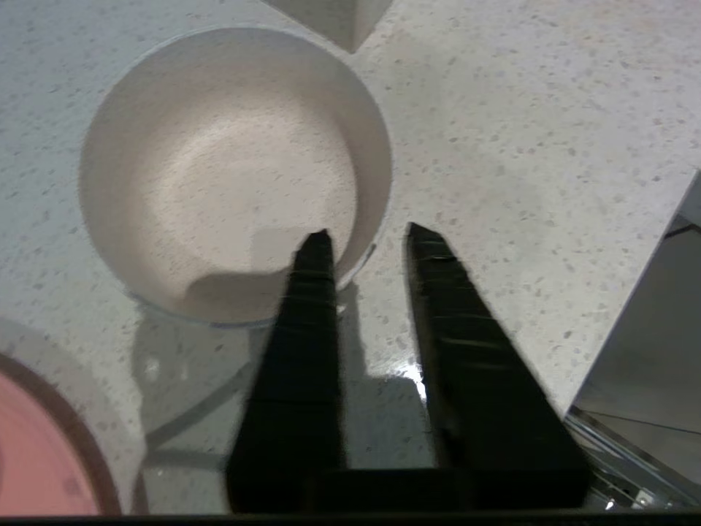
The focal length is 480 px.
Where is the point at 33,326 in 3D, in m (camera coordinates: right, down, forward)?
(-0.149, 0.030, 0.214)

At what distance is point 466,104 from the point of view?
0.251 meters

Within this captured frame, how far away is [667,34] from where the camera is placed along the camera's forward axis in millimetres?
272

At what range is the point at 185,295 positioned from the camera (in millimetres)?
206

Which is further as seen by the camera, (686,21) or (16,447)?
(686,21)

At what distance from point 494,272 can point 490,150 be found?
0.208ft

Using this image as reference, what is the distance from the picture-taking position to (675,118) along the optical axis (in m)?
0.259

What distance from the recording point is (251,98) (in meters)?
0.224

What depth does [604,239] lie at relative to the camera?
0.778ft

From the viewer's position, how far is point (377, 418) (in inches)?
8.11

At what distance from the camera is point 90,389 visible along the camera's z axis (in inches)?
8.19

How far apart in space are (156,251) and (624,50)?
268mm

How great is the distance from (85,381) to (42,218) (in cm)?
8.5

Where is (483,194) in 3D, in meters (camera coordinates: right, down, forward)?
(0.065, -0.034, 0.238)

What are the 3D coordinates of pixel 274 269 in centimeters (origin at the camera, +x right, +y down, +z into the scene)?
(-3.6, 0.3, 21.8)

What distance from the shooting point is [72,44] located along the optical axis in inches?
9.95

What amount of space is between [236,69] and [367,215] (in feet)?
0.287

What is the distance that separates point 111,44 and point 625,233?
28.4 centimetres

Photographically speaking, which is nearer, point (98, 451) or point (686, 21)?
point (98, 451)

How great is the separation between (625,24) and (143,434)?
0.327 m
